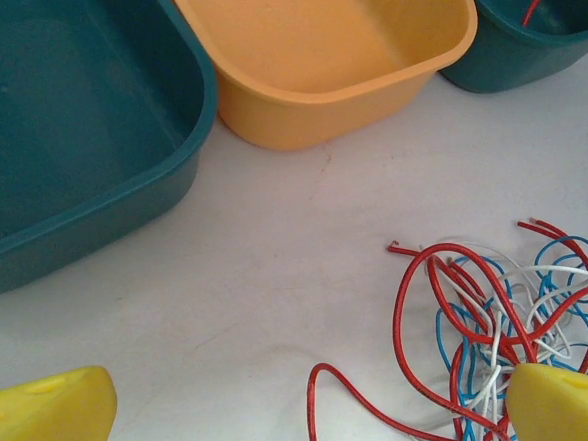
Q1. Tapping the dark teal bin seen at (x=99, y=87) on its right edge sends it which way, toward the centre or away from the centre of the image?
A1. away from the centre

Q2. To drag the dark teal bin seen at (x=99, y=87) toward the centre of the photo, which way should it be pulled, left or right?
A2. right

